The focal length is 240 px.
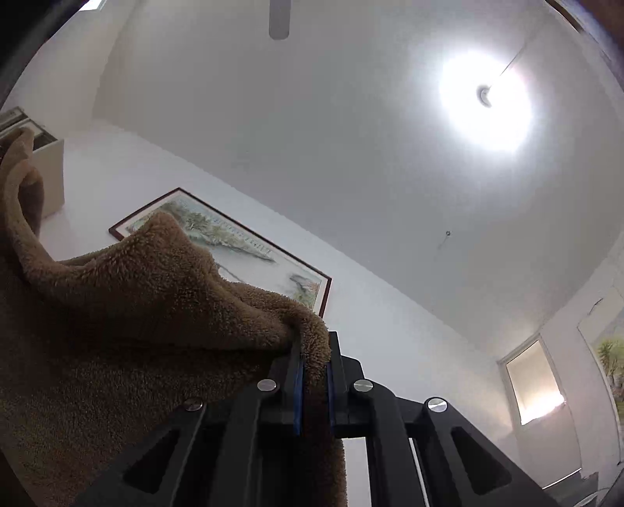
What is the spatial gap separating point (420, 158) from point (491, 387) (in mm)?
2252

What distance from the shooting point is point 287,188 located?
1724mm

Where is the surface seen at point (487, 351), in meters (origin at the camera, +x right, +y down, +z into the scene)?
(2.051, 0.948, 2.255)

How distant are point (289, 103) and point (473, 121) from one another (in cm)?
133.0

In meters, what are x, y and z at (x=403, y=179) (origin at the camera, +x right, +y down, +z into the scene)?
(0.624, -0.659, 1.564)

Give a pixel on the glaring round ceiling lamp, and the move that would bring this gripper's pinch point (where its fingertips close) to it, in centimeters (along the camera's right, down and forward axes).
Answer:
(486, 98), offset (124.6, -130.9, 95.6)

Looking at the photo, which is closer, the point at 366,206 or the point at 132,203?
the point at 132,203

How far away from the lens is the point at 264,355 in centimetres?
10.8

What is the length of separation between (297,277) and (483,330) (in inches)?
83.33

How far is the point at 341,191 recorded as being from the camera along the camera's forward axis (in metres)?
1.683

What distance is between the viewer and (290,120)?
1467mm

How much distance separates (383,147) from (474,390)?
2.102 meters

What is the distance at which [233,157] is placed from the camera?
5.389 feet

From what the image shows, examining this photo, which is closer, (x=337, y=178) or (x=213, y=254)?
(x=213, y=254)

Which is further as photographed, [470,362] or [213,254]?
[470,362]

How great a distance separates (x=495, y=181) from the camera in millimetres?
1393

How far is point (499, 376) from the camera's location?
2056 millimetres

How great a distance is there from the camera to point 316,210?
1779mm
